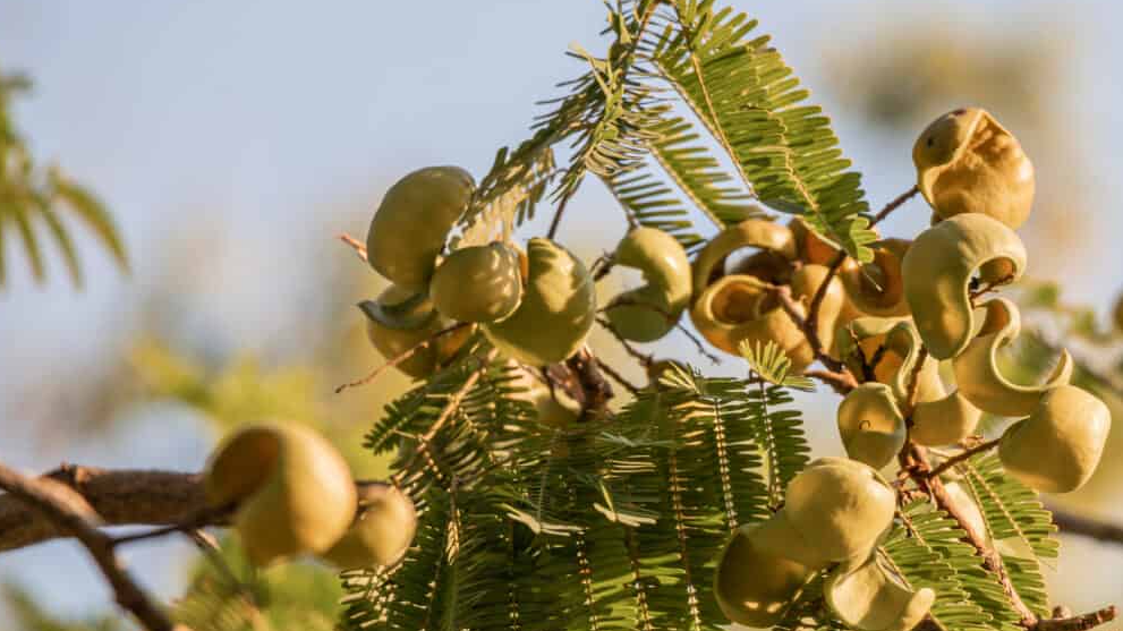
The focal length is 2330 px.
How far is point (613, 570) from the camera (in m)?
0.742
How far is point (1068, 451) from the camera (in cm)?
72.1
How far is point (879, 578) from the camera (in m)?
0.703
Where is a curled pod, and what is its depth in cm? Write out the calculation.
Pixel: (282, 491)
Edge pixels: (218, 444), (346, 533)
Size in pixels = sqrt((346 - 218)^2 + (533 - 444)^2) = 156 px
Actual size: about 3.8 cm
Depth = focal length * actual size / size in pixels = 2330 * 3.8 / 156 = 56.8 cm
